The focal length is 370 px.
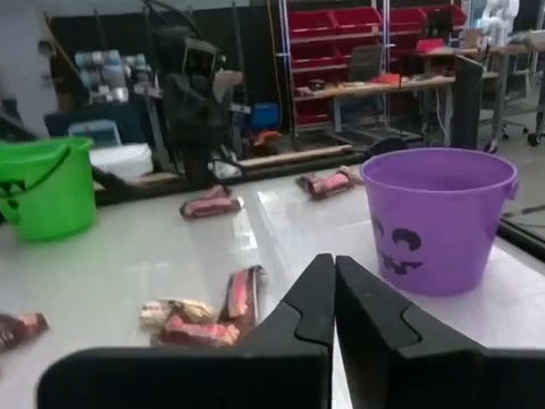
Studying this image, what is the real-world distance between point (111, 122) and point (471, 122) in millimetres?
2009

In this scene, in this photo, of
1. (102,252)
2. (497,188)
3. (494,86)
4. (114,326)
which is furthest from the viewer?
(494,86)

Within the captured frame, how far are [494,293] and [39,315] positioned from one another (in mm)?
445

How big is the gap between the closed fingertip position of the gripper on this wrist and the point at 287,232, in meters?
0.414

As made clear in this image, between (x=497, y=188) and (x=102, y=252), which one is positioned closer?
(x=497, y=188)

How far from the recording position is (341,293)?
0.285 ft

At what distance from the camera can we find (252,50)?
131.52 inches

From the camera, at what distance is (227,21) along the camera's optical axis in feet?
10.515

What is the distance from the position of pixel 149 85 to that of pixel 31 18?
2.772 m

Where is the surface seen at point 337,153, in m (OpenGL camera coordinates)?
(0.148, 0.114, -0.824)

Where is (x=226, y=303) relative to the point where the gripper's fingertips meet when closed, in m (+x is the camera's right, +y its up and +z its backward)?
(-0.062, -0.076, -0.248)

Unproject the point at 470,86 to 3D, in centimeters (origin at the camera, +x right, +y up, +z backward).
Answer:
(86.0, 51.0, -153.3)

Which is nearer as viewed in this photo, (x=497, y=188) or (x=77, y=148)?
(x=497, y=188)

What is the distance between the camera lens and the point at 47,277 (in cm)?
48.4

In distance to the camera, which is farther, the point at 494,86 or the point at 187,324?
the point at 494,86

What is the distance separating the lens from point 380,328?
2.50 inches

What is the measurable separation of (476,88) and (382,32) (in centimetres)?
244.7

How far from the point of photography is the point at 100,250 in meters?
0.540

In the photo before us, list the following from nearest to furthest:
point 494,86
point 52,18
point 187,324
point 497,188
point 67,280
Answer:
point 497,188 → point 187,324 → point 67,280 → point 52,18 → point 494,86

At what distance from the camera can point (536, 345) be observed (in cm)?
27.5

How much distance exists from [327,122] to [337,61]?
61.1 cm

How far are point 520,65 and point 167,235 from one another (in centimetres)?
392.8

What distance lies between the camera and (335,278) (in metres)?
0.086

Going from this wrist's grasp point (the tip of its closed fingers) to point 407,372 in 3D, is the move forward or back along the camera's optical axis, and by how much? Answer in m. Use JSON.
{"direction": "back", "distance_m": 0.055}

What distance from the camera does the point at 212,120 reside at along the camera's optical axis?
1.767 feet

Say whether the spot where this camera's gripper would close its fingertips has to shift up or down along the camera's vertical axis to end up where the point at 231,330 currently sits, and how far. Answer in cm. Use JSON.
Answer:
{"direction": "down", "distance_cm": 8.5}

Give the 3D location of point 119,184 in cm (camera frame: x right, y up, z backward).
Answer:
(-28.3, 3.7, -71.0)
